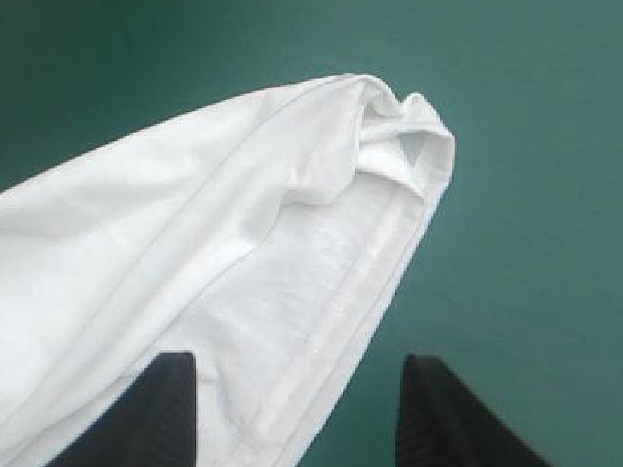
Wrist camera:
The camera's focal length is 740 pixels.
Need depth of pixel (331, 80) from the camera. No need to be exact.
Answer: 0.36 m.
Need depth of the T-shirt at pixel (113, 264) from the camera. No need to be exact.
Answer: 0.35 m.
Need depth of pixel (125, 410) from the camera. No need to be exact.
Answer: 0.10 m.
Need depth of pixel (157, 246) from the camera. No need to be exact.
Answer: 0.35 m.
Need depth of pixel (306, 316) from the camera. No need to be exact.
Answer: 0.34 m.
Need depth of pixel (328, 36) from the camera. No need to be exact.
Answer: 0.37 m.
